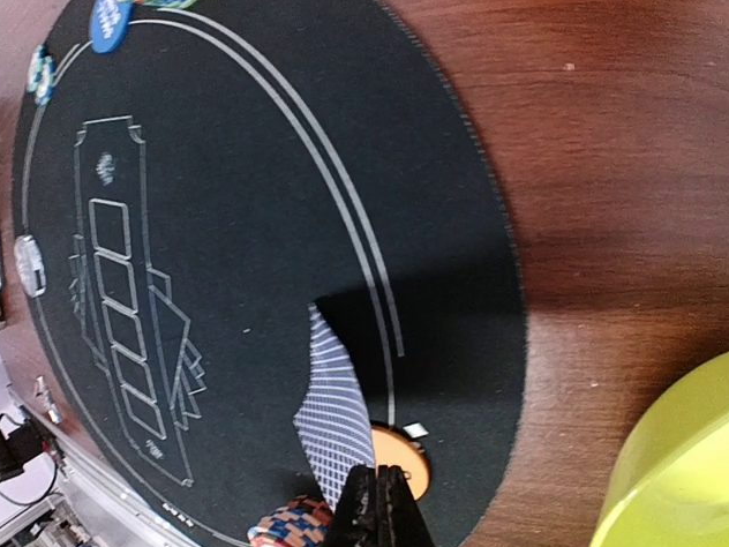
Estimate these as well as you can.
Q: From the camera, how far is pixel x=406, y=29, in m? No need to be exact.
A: 0.11 meters
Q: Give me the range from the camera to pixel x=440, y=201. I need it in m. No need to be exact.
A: 0.12 meters
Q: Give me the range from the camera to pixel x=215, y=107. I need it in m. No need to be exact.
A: 0.15 meters
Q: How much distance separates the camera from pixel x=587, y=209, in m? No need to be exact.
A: 0.11 meters
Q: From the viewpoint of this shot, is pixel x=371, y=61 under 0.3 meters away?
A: yep
